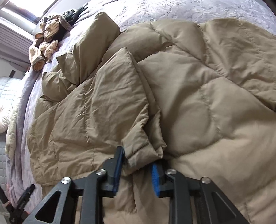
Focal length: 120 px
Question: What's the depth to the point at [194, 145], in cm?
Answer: 9.4cm

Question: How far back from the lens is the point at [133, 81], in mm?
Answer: 106mm

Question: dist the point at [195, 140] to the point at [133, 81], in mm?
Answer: 78mm

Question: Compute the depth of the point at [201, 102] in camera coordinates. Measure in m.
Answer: 0.099m

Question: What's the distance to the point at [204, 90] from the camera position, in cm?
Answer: 10.0cm

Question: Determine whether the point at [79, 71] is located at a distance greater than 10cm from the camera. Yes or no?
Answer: yes

